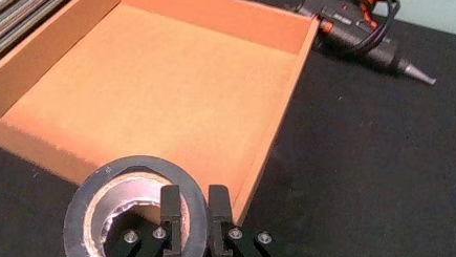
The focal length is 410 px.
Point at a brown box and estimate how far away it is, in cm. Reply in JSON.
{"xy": [180, 73], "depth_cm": 34.8}
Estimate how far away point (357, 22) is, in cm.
34.7
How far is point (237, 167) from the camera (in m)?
0.280
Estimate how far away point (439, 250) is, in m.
0.237
